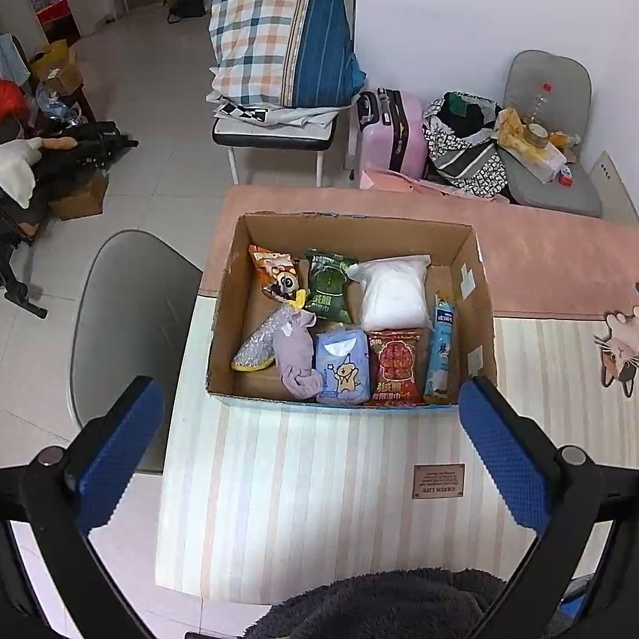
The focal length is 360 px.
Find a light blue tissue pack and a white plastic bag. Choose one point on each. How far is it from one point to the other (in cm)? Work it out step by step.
Light blue tissue pack: at (342, 366), depth ≈ 46.7 cm
White plastic bag: at (394, 291), depth ≈ 49.1 cm
Difference across the image ≈ 12.2 cm
Depth difference = 49.1 − 46.7 = 2.4 cm
Total distance = √(difference across the image² + depth difference²) = √(12.2² + 2.4²) = 12.4 cm
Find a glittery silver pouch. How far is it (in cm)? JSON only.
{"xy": [257, 348], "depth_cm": 46.9}
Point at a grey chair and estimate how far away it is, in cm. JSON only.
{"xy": [129, 320], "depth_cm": 49.2}
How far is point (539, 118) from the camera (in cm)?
107.4
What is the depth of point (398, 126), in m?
1.099
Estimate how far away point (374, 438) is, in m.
0.455
